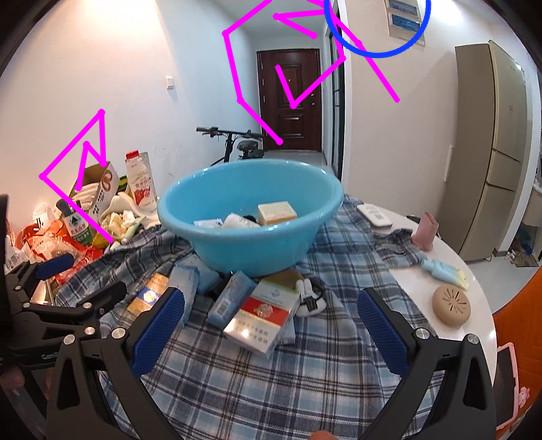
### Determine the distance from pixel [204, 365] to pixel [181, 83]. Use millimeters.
1716

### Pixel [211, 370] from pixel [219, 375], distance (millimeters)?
12

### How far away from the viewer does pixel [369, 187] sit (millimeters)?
1523

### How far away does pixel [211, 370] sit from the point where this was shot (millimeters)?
197

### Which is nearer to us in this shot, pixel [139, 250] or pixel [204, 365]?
pixel [204, 365]

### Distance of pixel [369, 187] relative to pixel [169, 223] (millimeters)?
1616

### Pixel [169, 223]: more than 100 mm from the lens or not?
Yes

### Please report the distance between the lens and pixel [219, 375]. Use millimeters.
192

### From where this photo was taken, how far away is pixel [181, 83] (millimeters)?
1189

